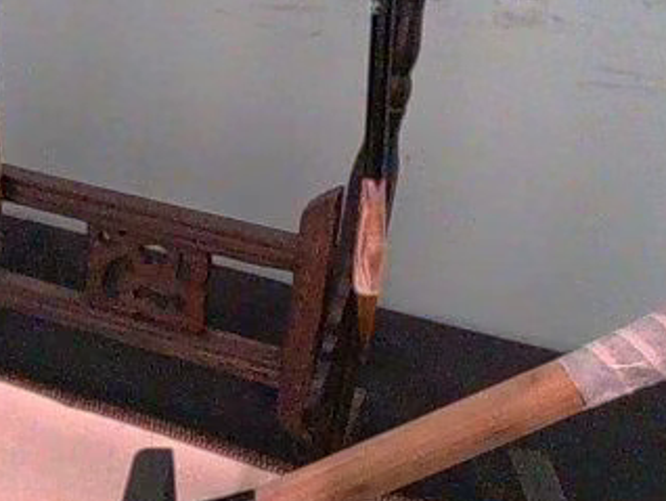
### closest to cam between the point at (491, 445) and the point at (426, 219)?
The point at (491, 445)

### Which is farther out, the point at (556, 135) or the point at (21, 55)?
The point at (21, 55)

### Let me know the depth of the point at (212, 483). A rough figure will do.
32 cm

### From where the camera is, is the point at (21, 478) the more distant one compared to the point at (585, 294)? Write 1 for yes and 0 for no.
0

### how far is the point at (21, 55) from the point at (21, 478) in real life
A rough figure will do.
26 cm

